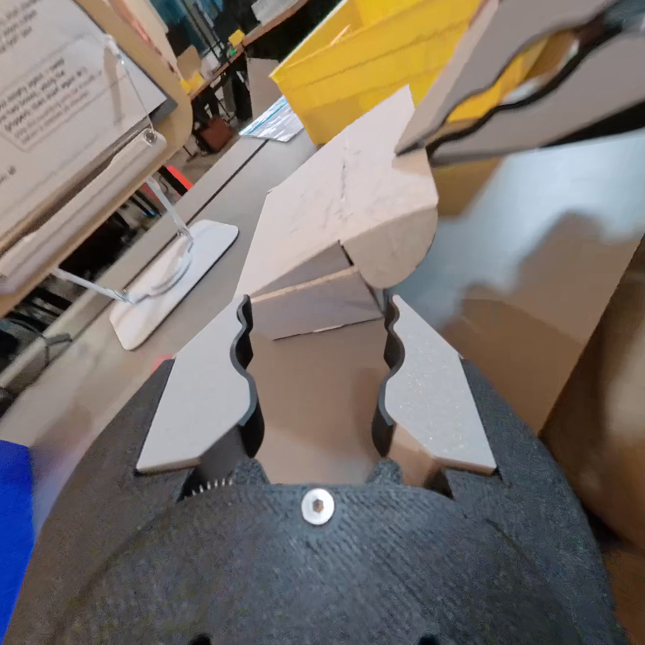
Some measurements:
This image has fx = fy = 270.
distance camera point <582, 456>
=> Around 7.2 inches.
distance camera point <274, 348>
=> Around 9.3 inches.
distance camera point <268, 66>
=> Around 83.9 inches.
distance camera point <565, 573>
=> Around 1.8 inches.
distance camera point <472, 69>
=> Around 4.6 inches.
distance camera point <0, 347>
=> Around 67.1 inches.
